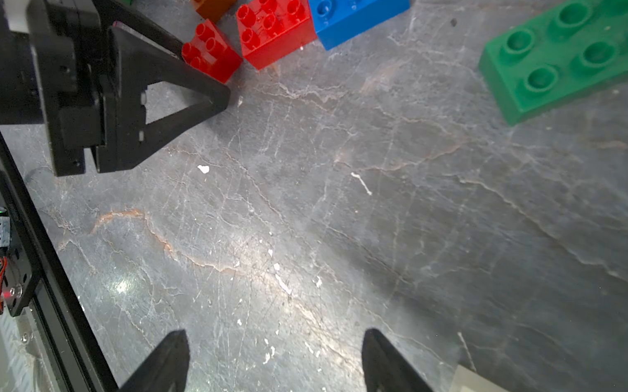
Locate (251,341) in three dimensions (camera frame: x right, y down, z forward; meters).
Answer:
(-0.041, 0.086, 0.176)

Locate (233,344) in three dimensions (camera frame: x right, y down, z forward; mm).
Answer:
(-54, 91, 180)

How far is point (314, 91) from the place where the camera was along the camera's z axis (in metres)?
0.171

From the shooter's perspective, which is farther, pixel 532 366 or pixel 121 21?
pixel 121 21

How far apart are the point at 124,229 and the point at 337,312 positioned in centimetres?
19.6

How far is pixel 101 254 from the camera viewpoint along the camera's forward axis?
0.237 meters

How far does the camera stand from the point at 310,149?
17.0 cm

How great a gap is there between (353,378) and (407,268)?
0.062m

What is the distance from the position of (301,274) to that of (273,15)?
0.476ft

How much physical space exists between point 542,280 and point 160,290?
0.231 meters

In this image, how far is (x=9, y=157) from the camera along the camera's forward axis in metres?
0.336

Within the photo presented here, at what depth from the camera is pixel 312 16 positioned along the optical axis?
15.3 centimetres

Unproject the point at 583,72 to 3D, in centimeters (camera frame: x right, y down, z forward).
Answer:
(9.3, -4.1, 11.2)

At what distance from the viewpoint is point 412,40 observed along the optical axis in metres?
0.153

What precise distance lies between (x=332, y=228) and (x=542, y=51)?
0.366 ft

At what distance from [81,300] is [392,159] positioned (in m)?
0.304

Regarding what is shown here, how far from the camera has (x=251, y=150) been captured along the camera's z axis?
0.185 meters

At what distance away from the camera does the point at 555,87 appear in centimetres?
11.5

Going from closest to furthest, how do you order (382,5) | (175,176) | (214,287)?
(382,5)
(214,287)
(175,176)

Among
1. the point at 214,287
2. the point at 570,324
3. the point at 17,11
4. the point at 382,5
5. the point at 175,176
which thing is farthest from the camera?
the point at 175,176

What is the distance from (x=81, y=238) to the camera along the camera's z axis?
0.820 ft

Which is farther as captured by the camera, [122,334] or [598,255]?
[122,334]

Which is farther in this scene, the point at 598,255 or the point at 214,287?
the point at 214,287
